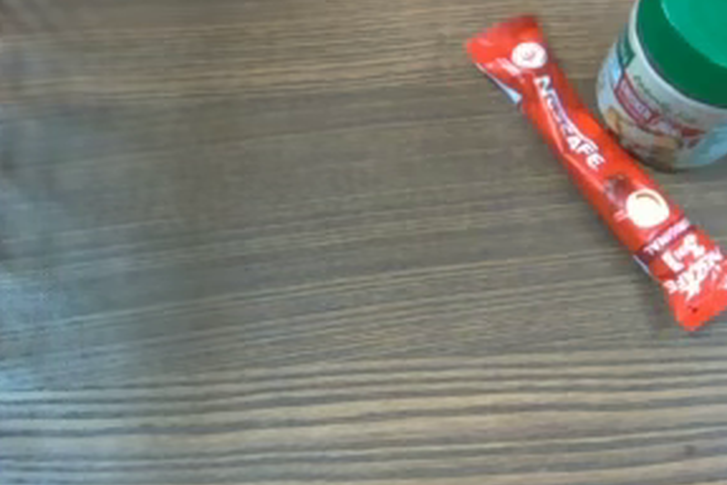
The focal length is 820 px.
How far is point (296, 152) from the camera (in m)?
0.349
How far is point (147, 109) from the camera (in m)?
0.354
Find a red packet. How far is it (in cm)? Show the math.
Pixel: (700, 276)
Edge pixels: (496, 26), (721, 308)
Apparent size = √((721 - 496)² + (308 - 26)²) = 361 px
Real size ≈ 15.0 cm
Depth = focal length · real size / apparent size = 820 · 15.0 / 361 = 34.1 cm
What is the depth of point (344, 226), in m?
0.340
